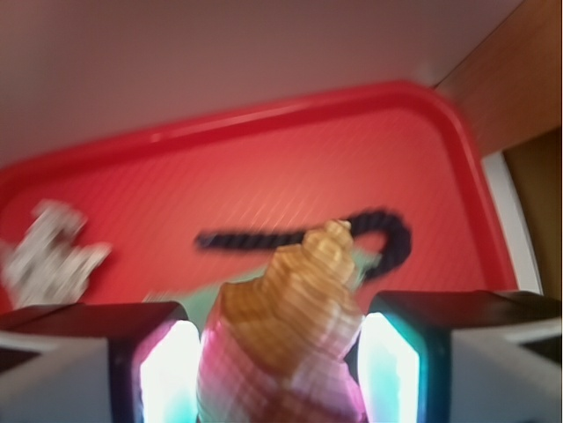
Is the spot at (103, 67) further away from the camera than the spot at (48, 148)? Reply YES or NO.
NO
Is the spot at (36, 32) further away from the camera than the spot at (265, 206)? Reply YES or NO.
NO
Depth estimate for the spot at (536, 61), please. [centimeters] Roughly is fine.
16
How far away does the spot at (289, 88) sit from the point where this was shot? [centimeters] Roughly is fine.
23
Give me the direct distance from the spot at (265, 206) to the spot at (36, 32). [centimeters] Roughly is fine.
18
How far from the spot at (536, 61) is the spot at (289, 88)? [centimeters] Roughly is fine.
17
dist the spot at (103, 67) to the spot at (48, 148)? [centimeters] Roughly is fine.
10
